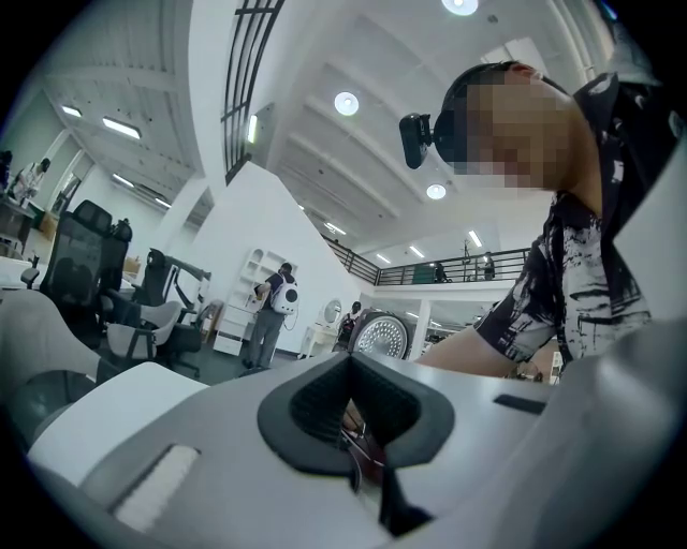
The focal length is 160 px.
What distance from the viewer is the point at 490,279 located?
365.8 cm

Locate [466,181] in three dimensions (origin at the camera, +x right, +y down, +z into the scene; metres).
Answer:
(4.028, -3.044, 4.276)

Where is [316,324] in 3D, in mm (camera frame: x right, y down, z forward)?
(-686, 1204, 3624)

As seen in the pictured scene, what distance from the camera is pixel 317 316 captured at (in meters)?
3.677

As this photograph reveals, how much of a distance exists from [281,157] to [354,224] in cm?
482.9

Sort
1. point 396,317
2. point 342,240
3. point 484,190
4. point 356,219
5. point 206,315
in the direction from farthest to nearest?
1. point 342,240
2. point 356,219
3. point 484,190
4. point 206,315
5. point 396,317

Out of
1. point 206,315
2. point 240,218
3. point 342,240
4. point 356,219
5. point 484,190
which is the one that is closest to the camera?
point 206,315

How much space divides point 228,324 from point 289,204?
2763 mm

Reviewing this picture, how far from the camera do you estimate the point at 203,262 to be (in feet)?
8.047

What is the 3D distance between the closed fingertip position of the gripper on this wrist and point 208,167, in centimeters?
313.9

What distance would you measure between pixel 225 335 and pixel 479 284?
545.6 centimetres

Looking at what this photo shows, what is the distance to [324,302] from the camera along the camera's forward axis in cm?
379.6

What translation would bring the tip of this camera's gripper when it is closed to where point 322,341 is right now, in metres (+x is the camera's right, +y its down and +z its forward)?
(-0.511, 1.447, 3.231)

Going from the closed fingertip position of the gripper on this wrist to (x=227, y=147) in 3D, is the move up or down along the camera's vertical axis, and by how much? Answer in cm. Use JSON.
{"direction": "up", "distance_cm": 245.9}

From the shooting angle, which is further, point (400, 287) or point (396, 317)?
point (400, 287)

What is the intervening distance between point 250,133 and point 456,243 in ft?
29.194

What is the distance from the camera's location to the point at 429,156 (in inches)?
162.00

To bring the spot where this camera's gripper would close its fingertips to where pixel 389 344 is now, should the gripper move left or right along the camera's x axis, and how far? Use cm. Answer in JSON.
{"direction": "right", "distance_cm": 15.9}

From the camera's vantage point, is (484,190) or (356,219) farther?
(356,219)

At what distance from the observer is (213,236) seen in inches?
101.98

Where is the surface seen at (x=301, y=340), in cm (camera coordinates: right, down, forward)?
(-100.4, 153.3, 342.4)

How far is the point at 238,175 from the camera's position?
2.918 metres

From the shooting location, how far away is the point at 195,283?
5.314 feet

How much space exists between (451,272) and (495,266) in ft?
4.764

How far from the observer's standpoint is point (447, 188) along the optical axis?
4904 mm

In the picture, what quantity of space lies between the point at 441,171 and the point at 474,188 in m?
1.337

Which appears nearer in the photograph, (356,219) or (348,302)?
(348,302)
